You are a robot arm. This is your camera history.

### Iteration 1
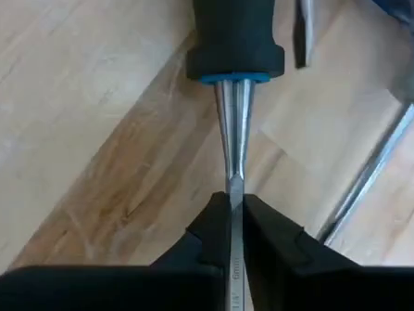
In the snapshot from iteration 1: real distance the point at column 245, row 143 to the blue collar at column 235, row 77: 2 centimeters

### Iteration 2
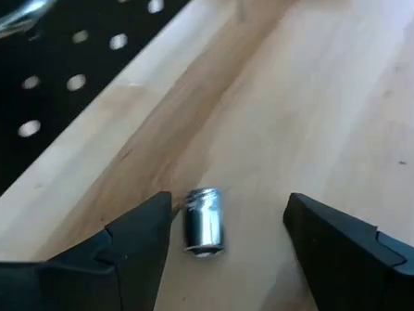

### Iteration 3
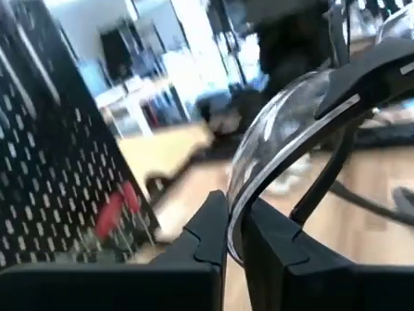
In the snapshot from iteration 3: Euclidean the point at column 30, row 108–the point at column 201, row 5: 399 centimeters

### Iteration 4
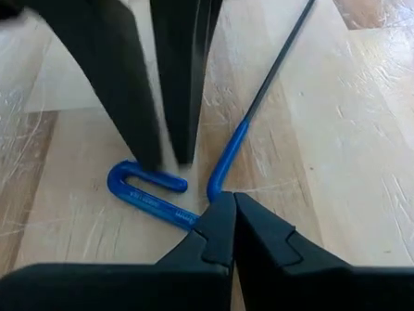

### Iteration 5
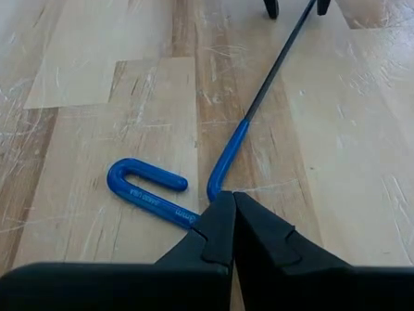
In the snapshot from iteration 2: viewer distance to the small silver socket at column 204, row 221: 10 centimeters
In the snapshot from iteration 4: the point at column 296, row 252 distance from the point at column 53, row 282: 5 centimeters

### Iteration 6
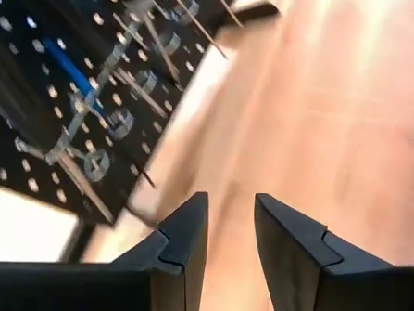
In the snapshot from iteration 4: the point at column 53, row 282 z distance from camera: 3 centimeters
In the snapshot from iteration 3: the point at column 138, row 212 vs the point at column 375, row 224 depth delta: 8 centimeters
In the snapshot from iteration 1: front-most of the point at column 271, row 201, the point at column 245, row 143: the point at column 245, row 143
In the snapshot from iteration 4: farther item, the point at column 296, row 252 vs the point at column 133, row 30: the point at column 133, row 30
